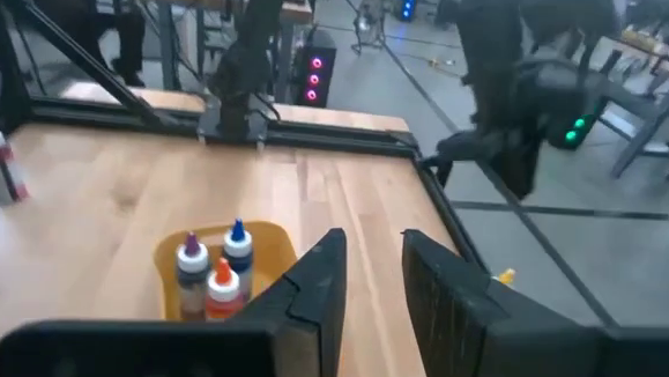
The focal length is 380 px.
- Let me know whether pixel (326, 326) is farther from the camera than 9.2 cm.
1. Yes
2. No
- 2
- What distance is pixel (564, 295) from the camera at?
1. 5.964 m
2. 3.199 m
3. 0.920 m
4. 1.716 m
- 4
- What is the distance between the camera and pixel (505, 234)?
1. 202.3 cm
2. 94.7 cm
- 1
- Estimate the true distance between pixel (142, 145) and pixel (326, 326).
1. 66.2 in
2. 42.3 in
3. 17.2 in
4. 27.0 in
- 4
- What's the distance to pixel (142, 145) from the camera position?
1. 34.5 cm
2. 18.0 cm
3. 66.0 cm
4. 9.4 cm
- 3
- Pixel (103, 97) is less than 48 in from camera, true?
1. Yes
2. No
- 1
